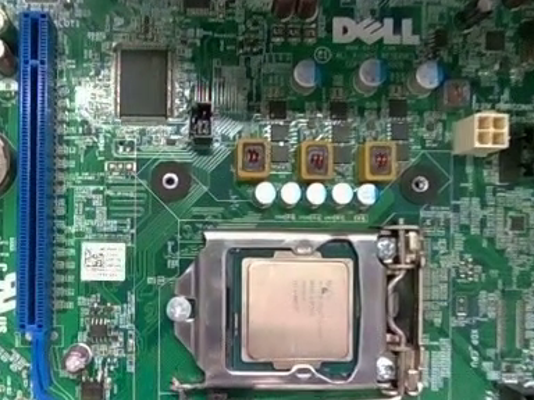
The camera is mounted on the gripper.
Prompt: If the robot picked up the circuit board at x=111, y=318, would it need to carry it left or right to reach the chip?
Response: right

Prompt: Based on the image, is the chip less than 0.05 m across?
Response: yes

